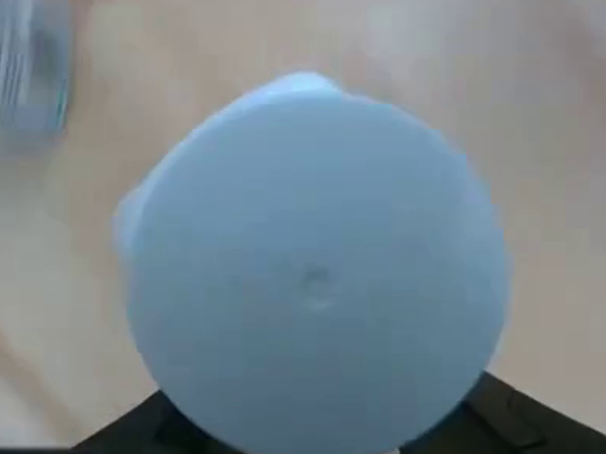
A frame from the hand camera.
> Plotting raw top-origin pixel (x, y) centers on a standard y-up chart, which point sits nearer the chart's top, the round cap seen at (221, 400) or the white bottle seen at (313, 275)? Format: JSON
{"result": "the round cap"}
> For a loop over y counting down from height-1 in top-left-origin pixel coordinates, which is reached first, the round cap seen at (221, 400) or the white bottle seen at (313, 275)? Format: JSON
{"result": "the round cap"}
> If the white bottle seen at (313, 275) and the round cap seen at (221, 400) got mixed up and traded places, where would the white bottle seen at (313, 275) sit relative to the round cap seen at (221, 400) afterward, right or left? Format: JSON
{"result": "left"}
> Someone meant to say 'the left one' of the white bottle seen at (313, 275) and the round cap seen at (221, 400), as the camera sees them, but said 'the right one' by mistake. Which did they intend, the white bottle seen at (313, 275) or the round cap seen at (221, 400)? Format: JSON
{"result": "the round cap"}
